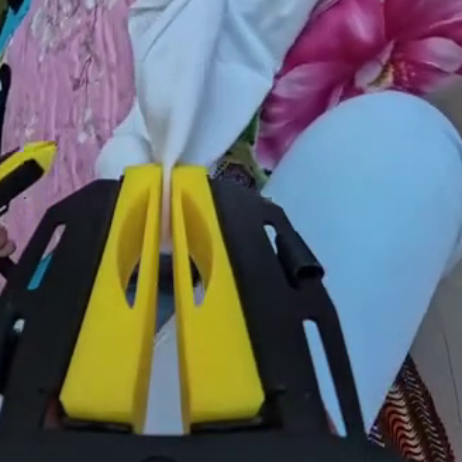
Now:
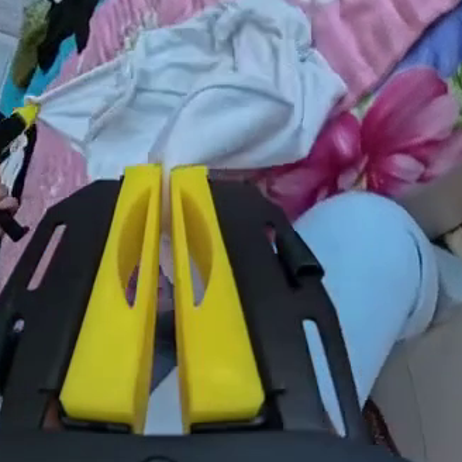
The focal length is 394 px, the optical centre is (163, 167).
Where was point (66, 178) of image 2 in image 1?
[39, 116]
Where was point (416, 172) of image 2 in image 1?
[456, 60]
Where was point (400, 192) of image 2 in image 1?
[436, 88]
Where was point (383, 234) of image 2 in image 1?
[426, 140]
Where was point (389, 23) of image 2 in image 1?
out of view
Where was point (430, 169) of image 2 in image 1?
out of view
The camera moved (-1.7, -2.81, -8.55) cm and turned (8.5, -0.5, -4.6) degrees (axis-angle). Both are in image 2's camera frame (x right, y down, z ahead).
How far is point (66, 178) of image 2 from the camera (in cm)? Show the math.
Same point in image 1: (39, 116)
Lens distortion: small
With the camera's turn undone = (39, 116) rotated by (-8.5, 0.5, 4.6) degrees = (46, 165)
Disparity in x = 46 - 66 = -20 px
Pixels from centre = 46 - 163 = -117 px
Depth = (focal length * move right - pixels from centre * move ahead) / disparity = (394 * (-1.7) - (-117) * (-8.55)) / (-20) = (-669.8 - 1000.35) / (-20) = -1670.15 / (-20) = 83.5 cm
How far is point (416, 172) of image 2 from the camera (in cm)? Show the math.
Same point in image 1: (456, 60)
Lens distortion: too large to triangulate
Depth ~ 31.9 cm
